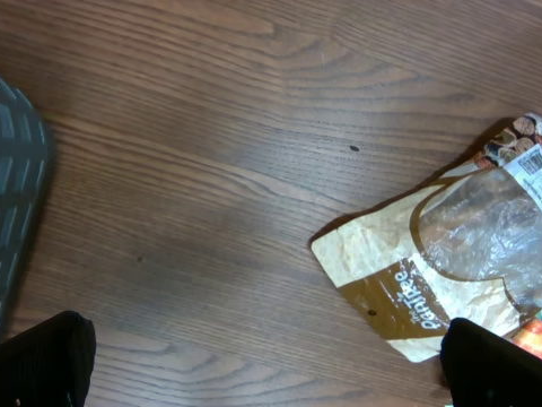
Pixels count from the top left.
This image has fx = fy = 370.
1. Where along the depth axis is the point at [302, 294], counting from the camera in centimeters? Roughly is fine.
About 33cm.
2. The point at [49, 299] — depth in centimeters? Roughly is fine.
About 30cm.
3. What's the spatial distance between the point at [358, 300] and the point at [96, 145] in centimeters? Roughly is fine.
About 25cm.
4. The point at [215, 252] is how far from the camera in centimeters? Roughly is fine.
About 31cm.
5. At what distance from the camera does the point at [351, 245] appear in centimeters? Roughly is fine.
About 30cm.
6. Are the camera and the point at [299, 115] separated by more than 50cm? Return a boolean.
False
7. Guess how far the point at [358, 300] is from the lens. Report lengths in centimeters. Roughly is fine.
About 31cm.
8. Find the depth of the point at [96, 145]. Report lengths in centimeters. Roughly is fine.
About 30cm.
